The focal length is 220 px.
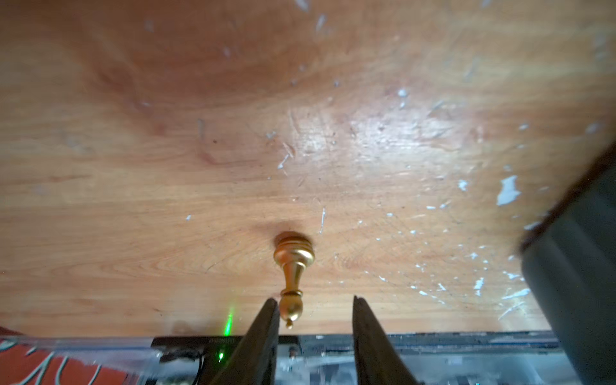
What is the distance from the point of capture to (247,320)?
23.9 centimetres

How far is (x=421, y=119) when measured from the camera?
0.277 ft

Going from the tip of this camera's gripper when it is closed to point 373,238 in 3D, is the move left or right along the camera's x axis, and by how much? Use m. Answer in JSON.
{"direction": "right", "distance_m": 0.039}

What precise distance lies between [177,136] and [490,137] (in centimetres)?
13.0

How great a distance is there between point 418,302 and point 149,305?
0.259m

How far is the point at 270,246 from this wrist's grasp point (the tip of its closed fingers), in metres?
0.055

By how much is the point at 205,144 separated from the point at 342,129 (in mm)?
58

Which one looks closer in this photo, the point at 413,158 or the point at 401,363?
the point at 401,363

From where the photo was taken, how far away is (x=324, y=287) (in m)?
0.183

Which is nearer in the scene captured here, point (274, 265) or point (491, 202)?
point (491, 202)

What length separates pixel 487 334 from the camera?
0.898 feet

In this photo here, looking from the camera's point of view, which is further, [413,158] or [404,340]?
[404,340]

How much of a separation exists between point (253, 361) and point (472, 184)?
0.117 meters

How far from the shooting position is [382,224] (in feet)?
0.417

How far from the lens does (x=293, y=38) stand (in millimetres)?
67

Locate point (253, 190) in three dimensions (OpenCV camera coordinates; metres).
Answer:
(-0.029, 0.002, 0.109)

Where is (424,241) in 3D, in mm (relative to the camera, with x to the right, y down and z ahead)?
(72, 33, 139)

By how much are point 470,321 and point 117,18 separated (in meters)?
0.351

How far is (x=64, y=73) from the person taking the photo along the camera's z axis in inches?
2.88

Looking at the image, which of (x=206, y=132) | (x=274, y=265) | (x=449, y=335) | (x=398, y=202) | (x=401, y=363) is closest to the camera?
(x=401, y=363)

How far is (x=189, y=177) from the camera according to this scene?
0.103 metres

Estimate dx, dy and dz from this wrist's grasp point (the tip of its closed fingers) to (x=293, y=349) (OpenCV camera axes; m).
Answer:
(-0.025, 0.160, 0.202)

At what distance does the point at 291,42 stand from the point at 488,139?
0.284 feet

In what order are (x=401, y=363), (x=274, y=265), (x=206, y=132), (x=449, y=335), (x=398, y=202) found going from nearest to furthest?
(x=401, y=363) → (x=206, y=132) → (x=398, y=202) → (x=274, y=265) → (x=449, y=335)

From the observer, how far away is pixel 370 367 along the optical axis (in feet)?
0.214

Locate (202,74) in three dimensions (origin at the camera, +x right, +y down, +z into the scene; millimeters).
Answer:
(-37, -36, 73)

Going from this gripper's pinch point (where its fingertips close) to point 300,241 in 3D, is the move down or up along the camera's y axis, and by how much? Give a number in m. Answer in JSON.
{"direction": "up", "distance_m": 0.018}
